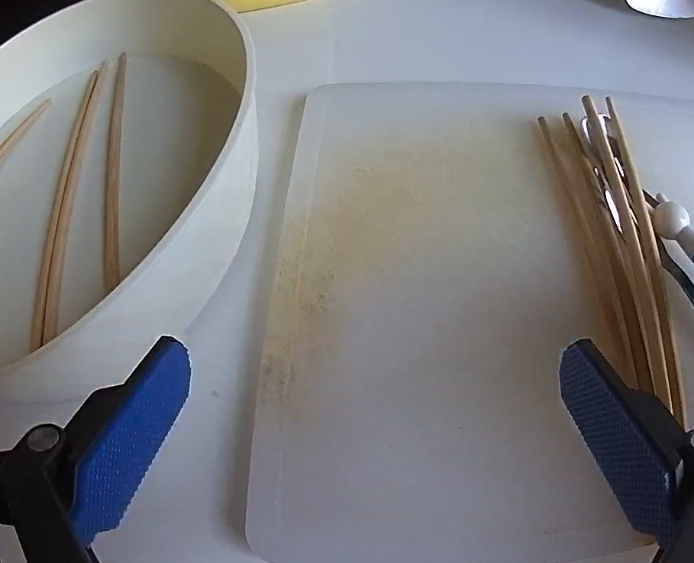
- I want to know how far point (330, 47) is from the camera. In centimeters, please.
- 32.3 cm
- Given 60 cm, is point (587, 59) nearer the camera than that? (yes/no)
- Yes
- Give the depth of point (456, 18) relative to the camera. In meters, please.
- 0.330 m
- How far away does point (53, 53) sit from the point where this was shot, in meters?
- 0.287 m
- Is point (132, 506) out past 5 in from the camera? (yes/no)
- Yes
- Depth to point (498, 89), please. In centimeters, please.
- 27.3 cm
